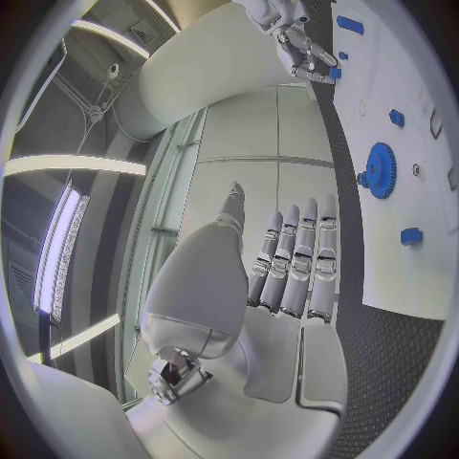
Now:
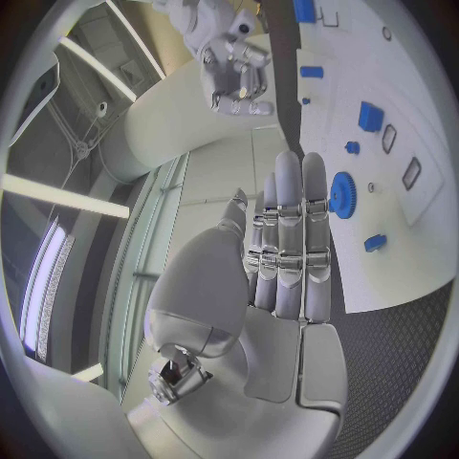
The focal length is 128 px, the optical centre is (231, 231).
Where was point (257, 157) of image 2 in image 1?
[282, 116]
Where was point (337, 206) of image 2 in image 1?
[373, 180]
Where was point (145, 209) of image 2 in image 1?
[163, 166]
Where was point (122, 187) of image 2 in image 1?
[139, 145]
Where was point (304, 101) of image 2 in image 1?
[341, 56]
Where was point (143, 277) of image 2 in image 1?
[161, 232]
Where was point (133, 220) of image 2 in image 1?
[150, 177]
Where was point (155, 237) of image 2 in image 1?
[172, 194]
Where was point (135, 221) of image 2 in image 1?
[152, 178]
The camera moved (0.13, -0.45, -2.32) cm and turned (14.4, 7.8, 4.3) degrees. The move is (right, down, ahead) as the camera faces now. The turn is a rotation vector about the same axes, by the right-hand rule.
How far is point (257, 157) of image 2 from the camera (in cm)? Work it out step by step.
In image 1: (282, 116)
Lens distortion: too large to triangulate
Depth by eye ~ 125.8 cm
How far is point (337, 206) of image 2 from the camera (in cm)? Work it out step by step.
In image 1: (373, 180)
Lens distortion: too large to triangulate
Depth by eye ~ 16.1 cm
